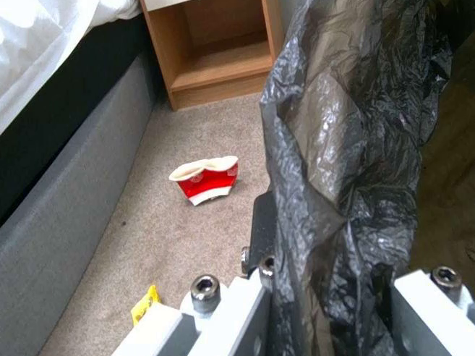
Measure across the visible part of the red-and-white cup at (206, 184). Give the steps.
True size ≈ 8.1 cm
Opposite edges: (201, 160), (210, 198)
Apparent size = √((210 − 201)² + (198 − 160)²) = 39 px
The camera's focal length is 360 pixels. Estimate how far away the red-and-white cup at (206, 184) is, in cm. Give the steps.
Depth = focal length × true size / apparent size = 360 × 8.1 / 39 = 74.8 cm
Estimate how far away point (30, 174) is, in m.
0.695
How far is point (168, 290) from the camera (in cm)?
65.6
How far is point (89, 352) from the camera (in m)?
0.607
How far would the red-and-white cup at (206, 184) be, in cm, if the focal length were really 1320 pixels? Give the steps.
Depth = focal length × true size / apparent size = 1320 × 8.1 / 39 = 274.2 cm
